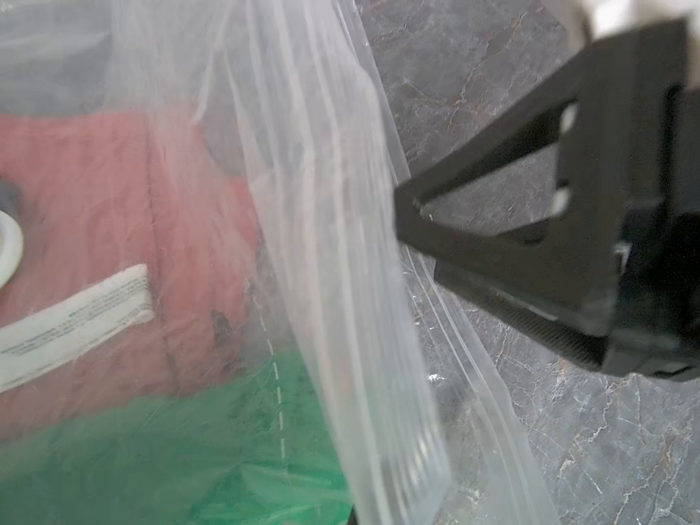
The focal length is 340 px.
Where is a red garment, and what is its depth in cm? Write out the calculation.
Location: (128, 195)
Opposite edges: (79, 117), (79, 413)
Apparent span = 413 - 117 = 296 px
Physical span ≈ 17.1 cm
Distance from the camera = focal length · physical span / apparent span = 340 · 17.1 / 296 = 19.6 cm
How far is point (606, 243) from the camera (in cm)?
7.1
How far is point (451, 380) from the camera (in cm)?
22.0
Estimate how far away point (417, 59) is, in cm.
30.6
